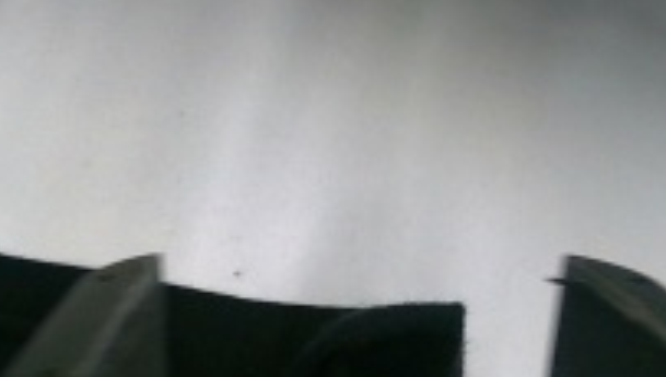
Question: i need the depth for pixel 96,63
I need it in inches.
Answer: 7.2

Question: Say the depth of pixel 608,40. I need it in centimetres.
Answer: 20.5

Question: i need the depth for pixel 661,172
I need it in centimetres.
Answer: 18.5

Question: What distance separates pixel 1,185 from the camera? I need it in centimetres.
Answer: 16.5

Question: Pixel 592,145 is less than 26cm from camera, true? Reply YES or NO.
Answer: YES.

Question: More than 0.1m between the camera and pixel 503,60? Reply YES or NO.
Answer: YES.

